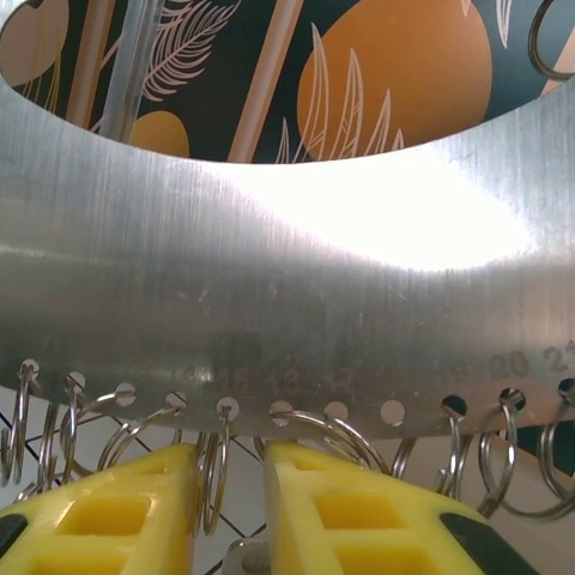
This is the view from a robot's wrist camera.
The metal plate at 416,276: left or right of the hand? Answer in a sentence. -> Compared with the jaws, the metal plate at 416,276 is off to the right.
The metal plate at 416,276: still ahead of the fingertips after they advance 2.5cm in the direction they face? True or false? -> False.
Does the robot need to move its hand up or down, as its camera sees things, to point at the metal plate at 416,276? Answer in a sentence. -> Judging by the wrist camera, the tool tip reaches alignment with the metal plate at 416,276 by moving up.
